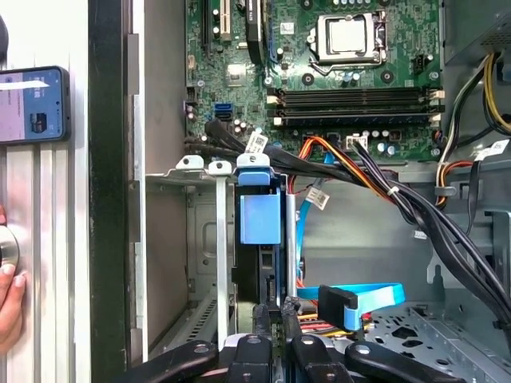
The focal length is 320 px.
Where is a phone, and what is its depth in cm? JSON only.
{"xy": [34, 93], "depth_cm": 33.1}
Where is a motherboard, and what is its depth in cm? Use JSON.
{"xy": [341, 71], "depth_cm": 30.4}
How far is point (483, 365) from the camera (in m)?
0.201
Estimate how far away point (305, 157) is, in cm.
26.4
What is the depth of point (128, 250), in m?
0.160
